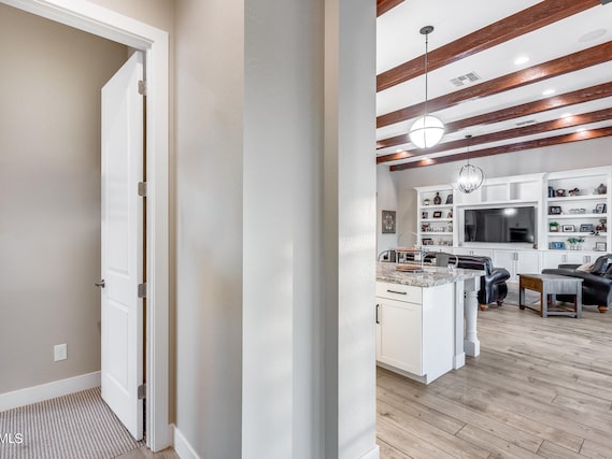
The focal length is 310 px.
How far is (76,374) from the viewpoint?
2535 millimetres

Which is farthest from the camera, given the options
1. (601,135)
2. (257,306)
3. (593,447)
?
(601,135)

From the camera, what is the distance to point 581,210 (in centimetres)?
750

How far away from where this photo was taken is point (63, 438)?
6.43 feet

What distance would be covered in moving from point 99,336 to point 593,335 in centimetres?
564

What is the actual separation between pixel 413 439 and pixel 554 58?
4770 millimetres

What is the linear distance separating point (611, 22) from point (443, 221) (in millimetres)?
6801

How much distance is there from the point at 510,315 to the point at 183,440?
5.05 metres

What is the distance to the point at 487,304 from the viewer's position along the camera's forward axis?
5.45m

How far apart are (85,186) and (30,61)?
1.00m

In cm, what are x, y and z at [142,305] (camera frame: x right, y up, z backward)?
(-104, -48, -194)

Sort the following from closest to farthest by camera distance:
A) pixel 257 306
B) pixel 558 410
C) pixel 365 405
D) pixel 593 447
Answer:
pixel 257 306, pixel 365 405, pixel 593 447, pixel 558 410

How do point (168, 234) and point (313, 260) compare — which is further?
point (168, 234)

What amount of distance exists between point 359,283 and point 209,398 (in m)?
0.97

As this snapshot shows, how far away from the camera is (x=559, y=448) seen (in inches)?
79.8

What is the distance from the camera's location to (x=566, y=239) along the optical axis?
7.76m

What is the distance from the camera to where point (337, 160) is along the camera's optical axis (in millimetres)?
1575

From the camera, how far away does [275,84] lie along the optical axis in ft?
4.70

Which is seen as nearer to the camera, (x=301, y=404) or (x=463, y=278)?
(x=301, y=404)

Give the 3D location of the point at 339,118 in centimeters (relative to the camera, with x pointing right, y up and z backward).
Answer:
(16, 55, -156)

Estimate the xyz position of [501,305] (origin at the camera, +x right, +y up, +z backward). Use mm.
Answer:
(3384, -1327, -5623)

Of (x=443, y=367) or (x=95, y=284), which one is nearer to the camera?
(x=95, y=284)

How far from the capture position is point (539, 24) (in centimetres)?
321
